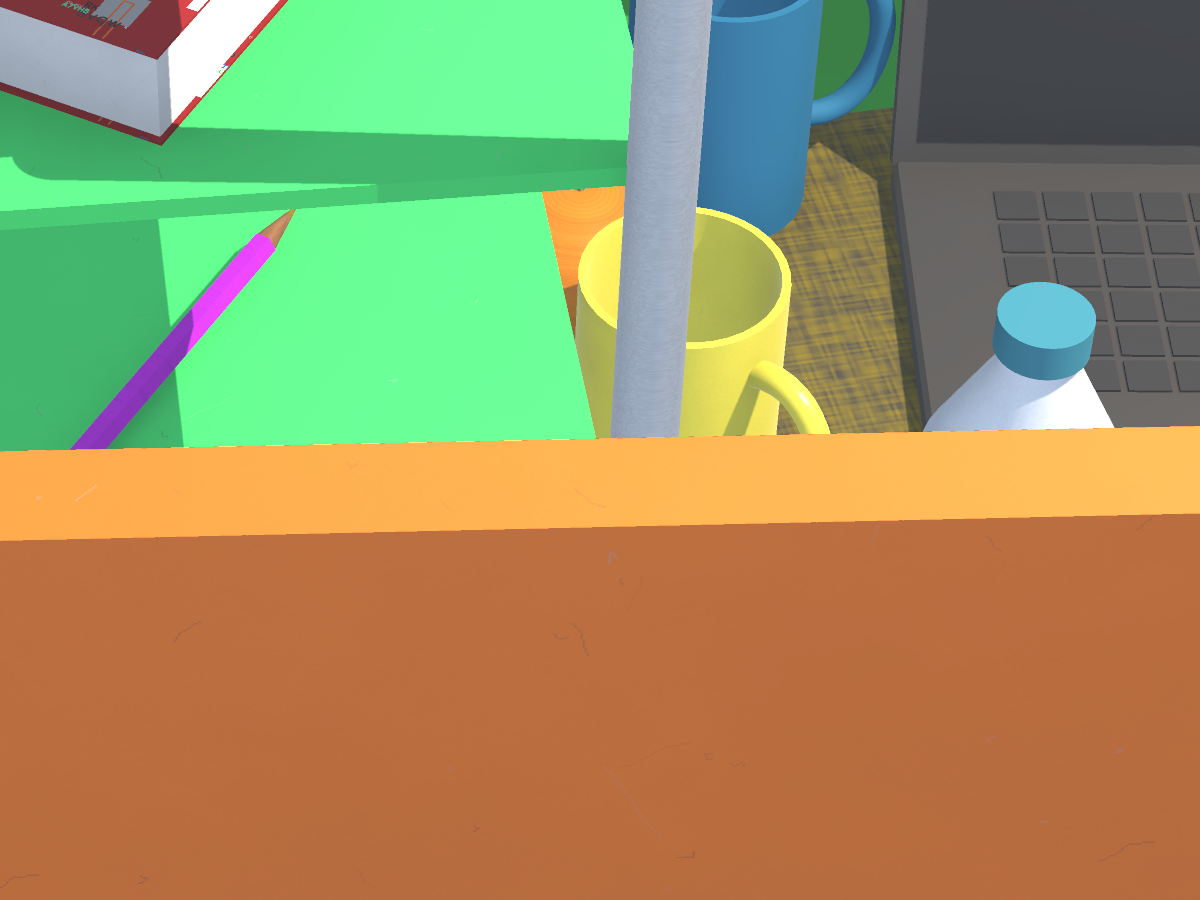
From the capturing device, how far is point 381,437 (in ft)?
3.79

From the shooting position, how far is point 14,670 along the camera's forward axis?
2.055 feet

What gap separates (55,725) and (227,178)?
36.5 centimetres

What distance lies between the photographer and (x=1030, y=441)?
631 mm

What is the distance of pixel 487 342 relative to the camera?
3.892 ft

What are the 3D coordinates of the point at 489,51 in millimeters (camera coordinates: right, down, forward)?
(-29, -105, 1024)

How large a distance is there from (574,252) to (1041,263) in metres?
0.20

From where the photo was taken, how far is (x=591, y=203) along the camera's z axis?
1382 mm

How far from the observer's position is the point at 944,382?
1.42 meters

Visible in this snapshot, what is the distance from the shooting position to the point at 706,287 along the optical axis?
1357 millimetres

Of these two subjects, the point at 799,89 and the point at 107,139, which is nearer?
the point at 107,139

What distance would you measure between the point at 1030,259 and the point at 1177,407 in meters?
0.09

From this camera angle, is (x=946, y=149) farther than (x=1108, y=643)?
Yes

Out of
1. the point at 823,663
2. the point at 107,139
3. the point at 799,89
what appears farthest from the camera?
the point at 799,89

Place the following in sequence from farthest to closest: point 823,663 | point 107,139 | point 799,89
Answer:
point 799,89 > point 107,139 > point 823,663

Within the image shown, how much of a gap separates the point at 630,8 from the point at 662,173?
1.532ft

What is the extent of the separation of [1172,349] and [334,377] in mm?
391

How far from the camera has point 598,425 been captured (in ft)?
4.36

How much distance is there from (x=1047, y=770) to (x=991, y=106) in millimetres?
854

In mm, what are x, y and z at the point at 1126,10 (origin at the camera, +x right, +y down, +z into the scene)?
(200, -167, 1474)

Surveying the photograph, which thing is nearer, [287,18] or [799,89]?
[287,18]

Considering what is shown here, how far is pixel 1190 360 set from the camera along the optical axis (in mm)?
1429

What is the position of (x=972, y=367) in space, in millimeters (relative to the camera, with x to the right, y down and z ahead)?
(137, -30, 1422)
